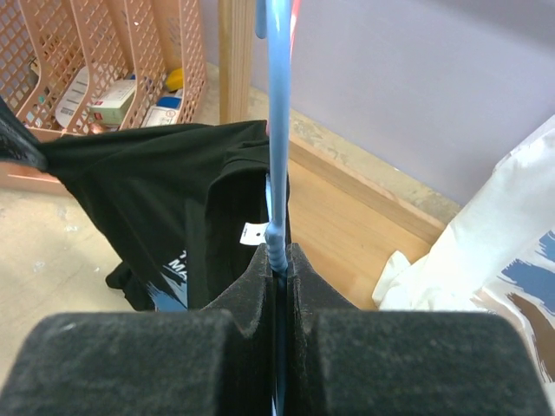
(1) I want to know how far the spot at (474,130) is from the spot at (478,108). Answer in millimeters. Roughly is fine. Write numbers in words.
Solution: thirty-eight millimetres
(2) So which is further, the spot at (78,320) or the spot at (478,108)?
Solution: the spot at (478,108)
(3) I'm wondering how far the spot at (374,211) is from the spot at (152,243). Answer in millimeters. Roughly is fine. Write numbers in words.
Solution: three hundred ninety-five millimetres
